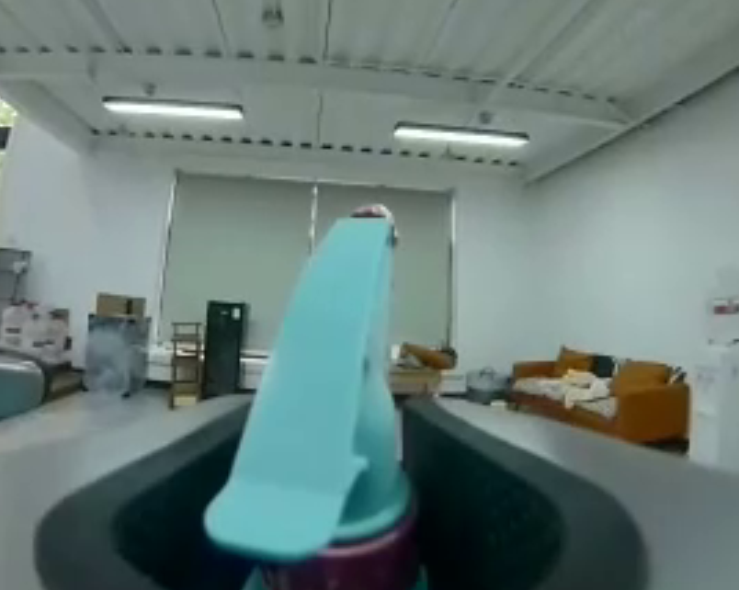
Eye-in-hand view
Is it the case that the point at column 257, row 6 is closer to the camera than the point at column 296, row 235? Yep.
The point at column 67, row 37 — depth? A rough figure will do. Approximately 2.2 meters.
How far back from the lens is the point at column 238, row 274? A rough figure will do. Approximately 4.7 meters.
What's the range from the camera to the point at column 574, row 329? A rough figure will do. Approximately 4.2 meters.
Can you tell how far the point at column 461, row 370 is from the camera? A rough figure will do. Approximately 4.9 meters.
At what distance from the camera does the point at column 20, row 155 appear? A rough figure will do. Approximately 4.1 meters.
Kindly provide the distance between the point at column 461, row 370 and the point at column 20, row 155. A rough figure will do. Approximately 6.1 meters.
